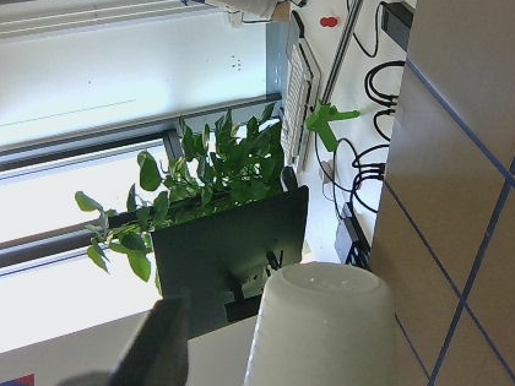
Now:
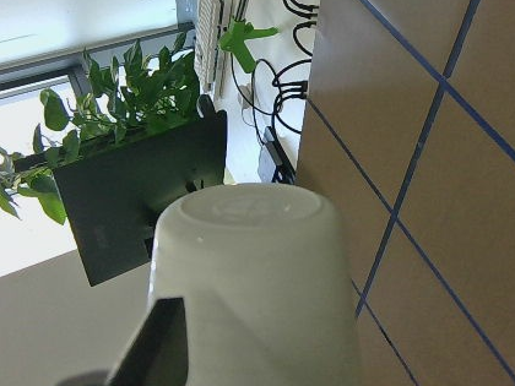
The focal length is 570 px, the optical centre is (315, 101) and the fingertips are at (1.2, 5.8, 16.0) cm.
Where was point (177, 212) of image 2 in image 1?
[280, 280]
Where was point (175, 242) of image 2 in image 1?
[278, 305]
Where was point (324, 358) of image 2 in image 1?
out of view
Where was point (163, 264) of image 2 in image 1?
[266, 324]
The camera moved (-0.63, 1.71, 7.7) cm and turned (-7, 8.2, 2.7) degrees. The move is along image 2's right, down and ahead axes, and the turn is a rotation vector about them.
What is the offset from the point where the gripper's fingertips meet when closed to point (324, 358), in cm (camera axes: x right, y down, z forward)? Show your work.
Same point in image 1: out of view, so can't triangulate
Estimated depth ~ 18.1 cm
Right of the camera = (x - centre x) * depth / focal length = (324 - 315) * 18.1 / 570 = 0.3 cm
Down from the camera = (y - centre y) * depth / focal length = (358 - 101) * 18.1 / 570 = 8.2 cm
Offset = (right, down, depth) - fingertips = (0.3, 8.2, 18.1) - (1.2, 5.8, 16.0) = (-0.9, 2.4, 2.1) cm
Would the fingertips close on that exact spot? no
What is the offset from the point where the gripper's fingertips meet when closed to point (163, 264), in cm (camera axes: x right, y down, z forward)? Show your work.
Same point in image 1: (266, 324)
Lens distortion: small
With the camera's turn undone = (266, 324) rotated by (7, -8.2, -2.7) degrees = (195, 255)
Shift in x = 195 - 163 = 32 px
Pixels from centre = 195 - 315 = -120 px
Depth = (focal length * move right - pixels from centre * move ahead) / shift = (570 * (-0.63) - (-120) * 7.7) / 32 = (-359.1 - (-924)) / 32 = 564.9 / 32 = 17.7 cm
Right of the camera = (x - centre x) * depth / focal length = (163 - 315) * 17.7 / 570 = -4.7 cm
Down from the camera = (y - centre y) * depth / focal length = (264 - 101) * 17.7 / 570 = 5.1 cm
Offset = (right, down, depth) - fingertips = (-4.7, 5.1, 17.7) - (1.2, 5.8, 16.0) = (-5.9, -0.7, 1.7) cm
Would the fingertips close on that exact spot? no
